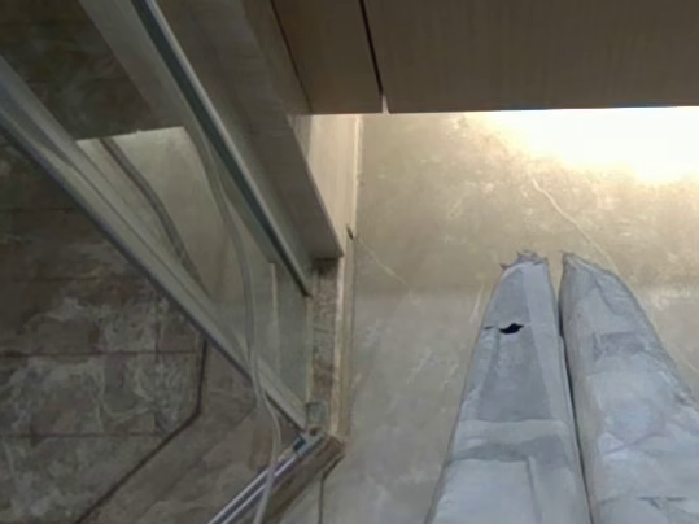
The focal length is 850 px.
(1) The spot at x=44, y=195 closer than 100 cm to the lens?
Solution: Yep
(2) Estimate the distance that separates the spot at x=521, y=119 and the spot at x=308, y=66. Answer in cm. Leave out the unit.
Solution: 31.5
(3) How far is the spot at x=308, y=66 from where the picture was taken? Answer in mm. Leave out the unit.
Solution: 607
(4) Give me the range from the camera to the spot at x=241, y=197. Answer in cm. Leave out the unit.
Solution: 59.5
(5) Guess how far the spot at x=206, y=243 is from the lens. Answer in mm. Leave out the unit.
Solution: 518
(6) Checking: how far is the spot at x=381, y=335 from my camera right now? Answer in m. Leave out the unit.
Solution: 0.779
